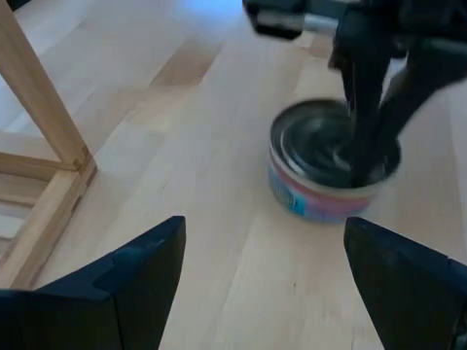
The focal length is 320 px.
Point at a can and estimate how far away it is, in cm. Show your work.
Position in the image: (311, 126)
Endpoints: (272, 124), (373, 197)
Span in the image = √((373 − 272)² + (197 − 124)²) = 125 px
Physical span ≈ 7.9 cm
Depth = focal length × physical span ÷ span in the image = 320 × 7.9 ÷ 125 = 20.2 cm
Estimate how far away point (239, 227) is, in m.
0.214
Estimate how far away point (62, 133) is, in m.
0.197
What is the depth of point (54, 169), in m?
0.222
